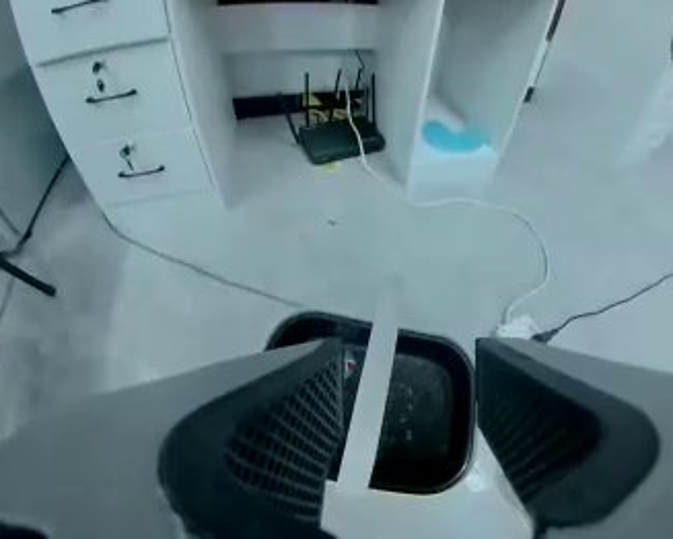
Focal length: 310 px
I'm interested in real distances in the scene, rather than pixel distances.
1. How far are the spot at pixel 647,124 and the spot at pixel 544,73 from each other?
59.0 centimetres
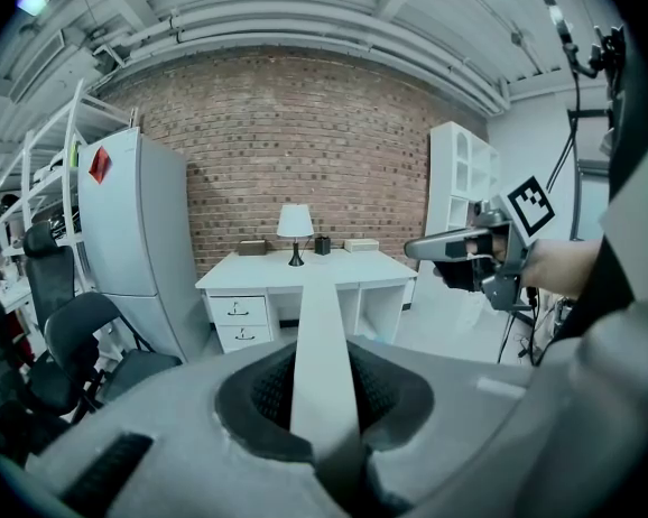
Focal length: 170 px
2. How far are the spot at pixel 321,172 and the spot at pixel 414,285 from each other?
152.1 centimetres
